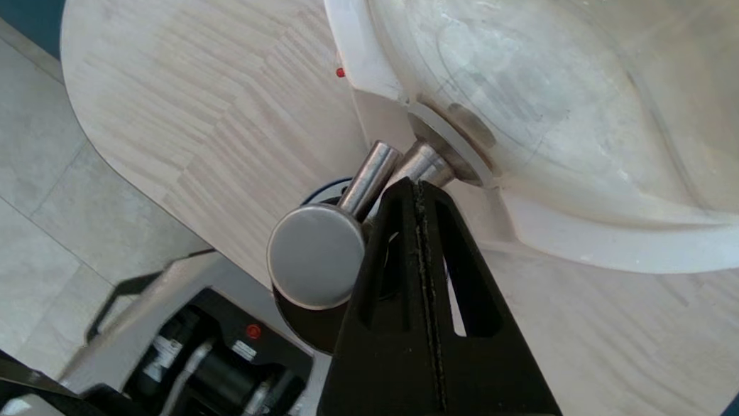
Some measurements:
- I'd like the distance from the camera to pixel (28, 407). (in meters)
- It's 0.422m away.
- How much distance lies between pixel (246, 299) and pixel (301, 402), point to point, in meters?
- Just about 0.272m.
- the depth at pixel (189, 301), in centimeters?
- About 94.0cm from the camera.
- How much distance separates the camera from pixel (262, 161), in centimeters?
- That's 39.4cm.
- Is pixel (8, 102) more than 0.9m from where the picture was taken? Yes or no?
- yes
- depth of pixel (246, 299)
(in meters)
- 0.926m or so.
